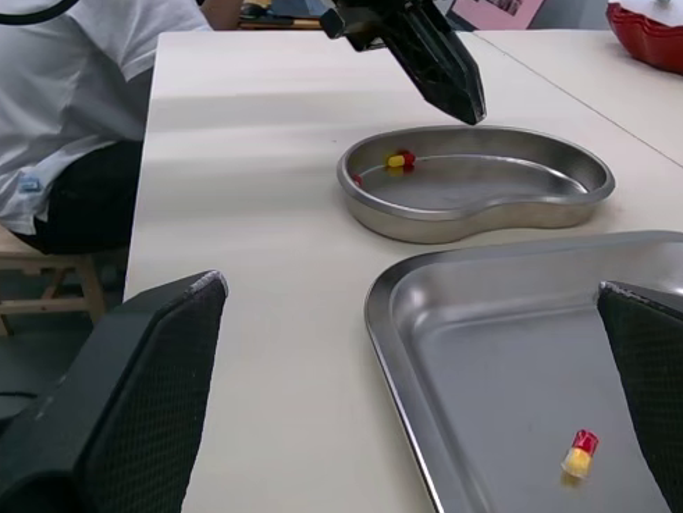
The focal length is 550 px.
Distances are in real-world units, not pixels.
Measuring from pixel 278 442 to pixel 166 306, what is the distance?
0.139 metres

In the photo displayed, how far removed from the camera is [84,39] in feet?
2.791

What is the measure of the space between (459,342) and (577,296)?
0.074 metres

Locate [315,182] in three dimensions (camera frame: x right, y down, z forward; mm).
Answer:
(-17, -48, 362)

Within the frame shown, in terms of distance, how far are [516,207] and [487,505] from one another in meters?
0.182

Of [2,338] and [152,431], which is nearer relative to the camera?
[152,431]

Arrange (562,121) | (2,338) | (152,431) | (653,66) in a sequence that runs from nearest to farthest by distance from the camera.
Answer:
(152,431)
(562,121)
(653,66)
(2,338)

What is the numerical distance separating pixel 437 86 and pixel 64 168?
77.8 centimetres

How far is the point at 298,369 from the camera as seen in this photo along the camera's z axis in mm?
231

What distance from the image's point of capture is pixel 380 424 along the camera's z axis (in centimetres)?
21.0

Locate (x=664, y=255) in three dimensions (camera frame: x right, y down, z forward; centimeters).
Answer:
(17.4, -0.1, 28.2)

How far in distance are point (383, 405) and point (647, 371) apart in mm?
144

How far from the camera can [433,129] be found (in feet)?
1.306

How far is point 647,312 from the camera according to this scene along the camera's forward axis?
83mm

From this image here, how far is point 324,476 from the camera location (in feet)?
0.627

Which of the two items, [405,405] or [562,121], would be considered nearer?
[405,405]

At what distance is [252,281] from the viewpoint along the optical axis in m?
0.280

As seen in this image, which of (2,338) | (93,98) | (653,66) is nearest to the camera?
(653,66)

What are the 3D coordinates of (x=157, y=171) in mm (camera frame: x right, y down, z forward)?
(-123, -57, 374)

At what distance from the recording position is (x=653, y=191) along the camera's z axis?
1.239ft

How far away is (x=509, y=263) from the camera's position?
0.876ft

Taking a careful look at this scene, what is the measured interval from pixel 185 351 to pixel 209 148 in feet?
1.124

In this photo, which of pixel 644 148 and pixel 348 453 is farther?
pixel 644 148
